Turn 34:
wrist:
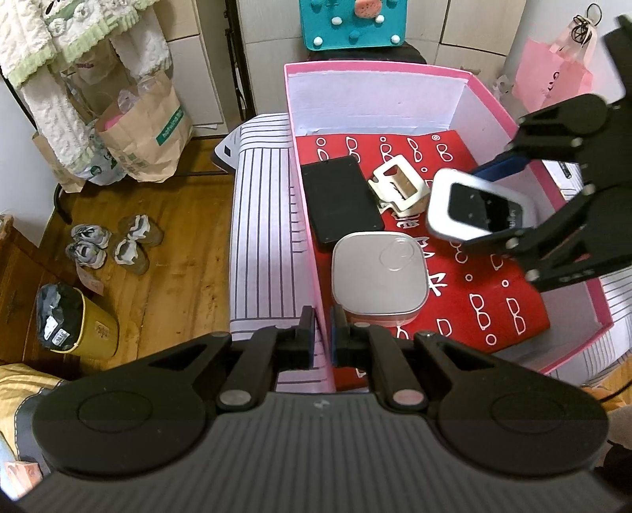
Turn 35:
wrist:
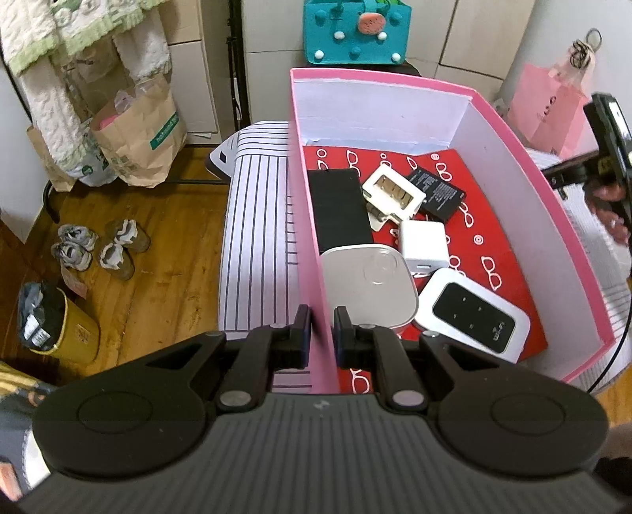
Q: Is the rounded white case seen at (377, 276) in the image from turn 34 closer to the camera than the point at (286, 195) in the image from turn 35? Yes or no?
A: Yes
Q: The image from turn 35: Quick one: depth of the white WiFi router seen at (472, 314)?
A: 20.8 cm
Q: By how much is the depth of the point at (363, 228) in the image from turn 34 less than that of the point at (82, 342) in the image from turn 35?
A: 41.9 cm
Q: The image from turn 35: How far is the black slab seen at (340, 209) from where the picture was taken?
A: 25.5 cm
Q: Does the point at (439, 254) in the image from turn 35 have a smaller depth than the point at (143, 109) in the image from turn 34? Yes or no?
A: Yes
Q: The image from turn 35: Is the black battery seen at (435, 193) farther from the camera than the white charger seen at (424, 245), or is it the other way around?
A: The black battery
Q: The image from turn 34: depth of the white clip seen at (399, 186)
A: 27.1 cm
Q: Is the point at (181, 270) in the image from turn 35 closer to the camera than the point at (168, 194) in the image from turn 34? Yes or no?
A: Yes
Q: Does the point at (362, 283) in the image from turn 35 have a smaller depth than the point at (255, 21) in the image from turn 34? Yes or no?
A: Yes
